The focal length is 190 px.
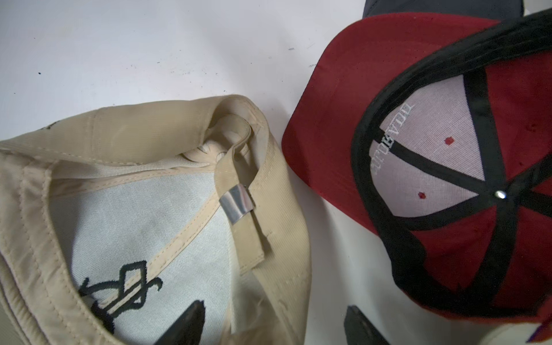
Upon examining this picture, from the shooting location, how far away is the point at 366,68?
198 millimetres

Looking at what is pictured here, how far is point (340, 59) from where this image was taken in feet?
0.682

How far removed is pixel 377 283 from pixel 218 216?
0.154m

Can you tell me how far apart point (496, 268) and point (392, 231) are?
0.292 ft

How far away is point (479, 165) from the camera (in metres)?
0.204

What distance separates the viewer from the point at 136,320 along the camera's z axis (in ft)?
0.455

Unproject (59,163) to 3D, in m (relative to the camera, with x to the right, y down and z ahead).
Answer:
(-0.174, -0.005, 0.154)

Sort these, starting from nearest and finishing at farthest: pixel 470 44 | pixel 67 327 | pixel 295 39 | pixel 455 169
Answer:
1. pixel 67 327
2. pixel 470 44
3. pixel 455 169
4. pixel 295 39

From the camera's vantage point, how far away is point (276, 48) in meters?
0.289

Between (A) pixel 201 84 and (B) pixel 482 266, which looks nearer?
(B) pixel 482 266

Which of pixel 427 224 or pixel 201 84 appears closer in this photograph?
pixel 427 224

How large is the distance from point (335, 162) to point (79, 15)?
1.287 feet

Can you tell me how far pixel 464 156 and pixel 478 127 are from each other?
3.0 cm

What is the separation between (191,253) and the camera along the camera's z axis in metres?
0.160

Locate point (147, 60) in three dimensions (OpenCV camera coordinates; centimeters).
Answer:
(-16.8, -13.2, 25.0)

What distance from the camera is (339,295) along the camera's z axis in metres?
0.166

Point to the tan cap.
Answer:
(119, 134)

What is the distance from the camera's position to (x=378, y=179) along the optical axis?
8.29 inches
